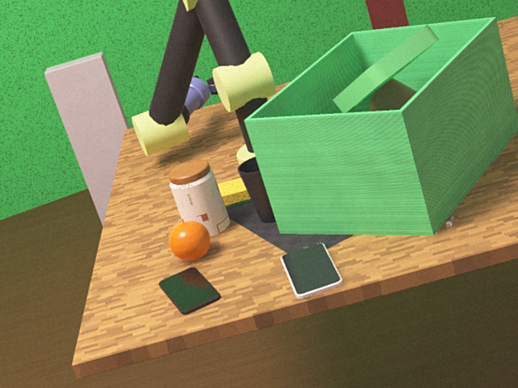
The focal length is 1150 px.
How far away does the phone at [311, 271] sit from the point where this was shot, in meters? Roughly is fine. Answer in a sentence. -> From the lens, the phone at [311, 271] is about 1.8 m away.
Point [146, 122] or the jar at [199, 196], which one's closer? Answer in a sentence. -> The nearer to the camera, of the jar at [199, 196] and point [146, 122], is the jar at [199, 196].
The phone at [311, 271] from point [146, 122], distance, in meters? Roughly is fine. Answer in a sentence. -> The actual distance between the phone at [311, 271] and point [146, 122] is close to 0.7 m.
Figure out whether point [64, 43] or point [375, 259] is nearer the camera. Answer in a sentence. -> Out of point [375, 259] and point [64, 43], closest to the camera is point [375, 259].
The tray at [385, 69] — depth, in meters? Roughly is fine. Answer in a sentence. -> The tray at [385, 69] has a depth from the camera of 1.9 m.
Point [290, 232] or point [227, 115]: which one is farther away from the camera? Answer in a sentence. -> Ranking point [290, 232] and point [227, 115] by depth, the farther comes out as point [227, 115].
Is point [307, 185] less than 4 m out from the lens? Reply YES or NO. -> YES.
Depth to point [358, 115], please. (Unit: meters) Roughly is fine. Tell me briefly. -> The range from the camera to point [358, 115] is 1.8 m.
